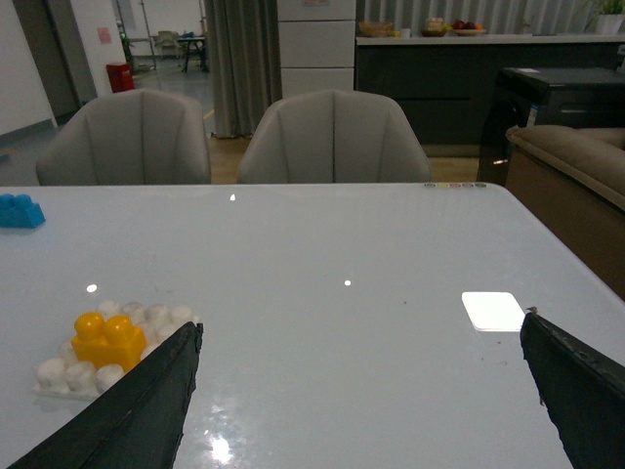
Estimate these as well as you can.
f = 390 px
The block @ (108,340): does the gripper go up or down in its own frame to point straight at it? down
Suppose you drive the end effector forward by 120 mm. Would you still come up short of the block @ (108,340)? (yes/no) yes
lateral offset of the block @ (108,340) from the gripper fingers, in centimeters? left: 21
